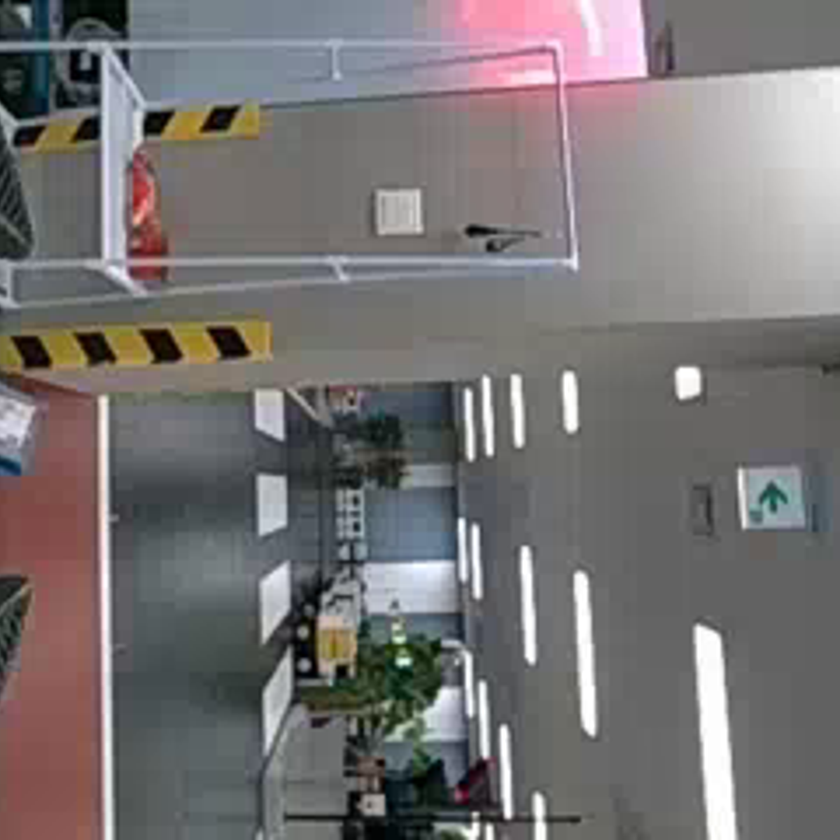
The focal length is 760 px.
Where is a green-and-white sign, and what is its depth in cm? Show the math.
Position in the image: (771, 484)
Edge pixels: (740, 498), (806, 498)
Size in pixels = 806 - 740 = 66 px
Actual size: about 23.2 cm
Depth = focal length * actual size / size in pixels = 760 * 23.2 / 66 = 267.2 cm
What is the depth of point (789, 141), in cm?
196.6
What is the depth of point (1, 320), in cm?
212.4
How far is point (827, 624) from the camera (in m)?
2.772
